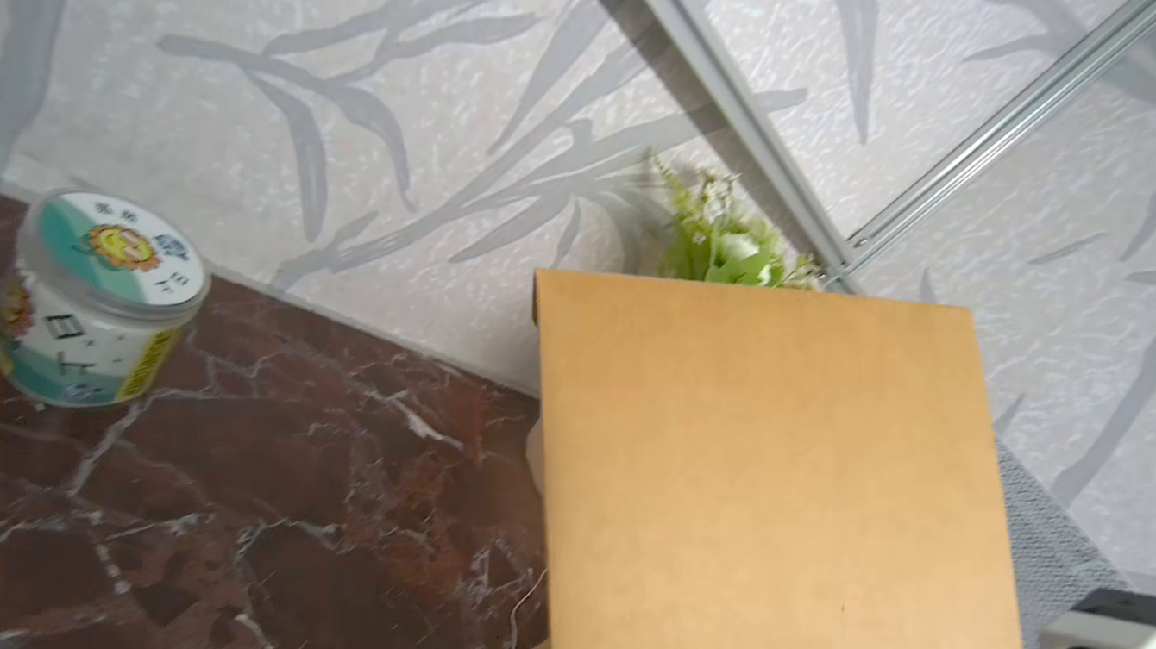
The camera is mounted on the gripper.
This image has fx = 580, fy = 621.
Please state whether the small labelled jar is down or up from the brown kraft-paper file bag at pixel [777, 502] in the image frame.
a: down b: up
b
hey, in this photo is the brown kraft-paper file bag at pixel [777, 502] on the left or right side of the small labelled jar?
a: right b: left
a
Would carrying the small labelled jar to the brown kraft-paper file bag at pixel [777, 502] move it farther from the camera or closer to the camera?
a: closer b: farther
a
